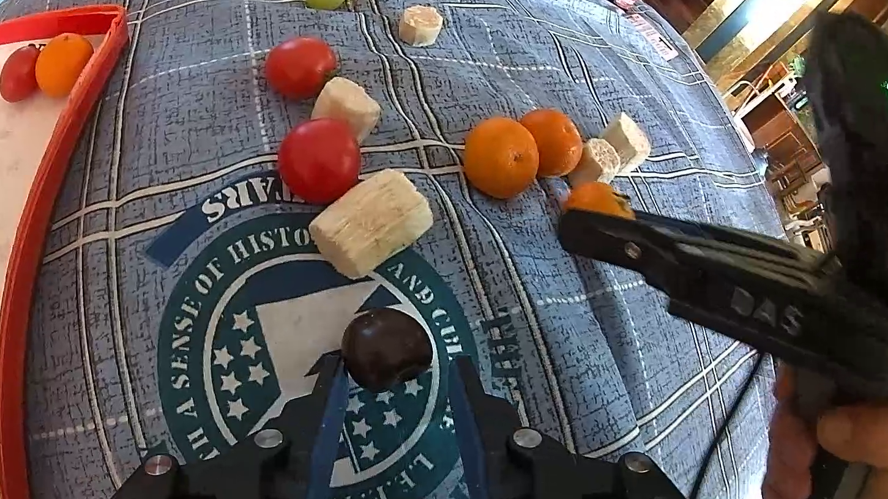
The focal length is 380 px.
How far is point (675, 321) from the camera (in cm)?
18.1
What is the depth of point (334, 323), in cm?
13.3
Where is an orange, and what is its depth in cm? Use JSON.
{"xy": [502, 150], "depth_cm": 14.9}
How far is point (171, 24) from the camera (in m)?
0.16
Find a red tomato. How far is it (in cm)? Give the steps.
Position in the image: (318, 153)
Edge pixels: (278, 161), (360, 161)
Size in pixels = 360 − 278 = 82 px
True size ≈ 3.0 cm
Depth = focal length × true size ÷ size in pixels = 380 × 3.0 ÷ 82 = 13.9 cm
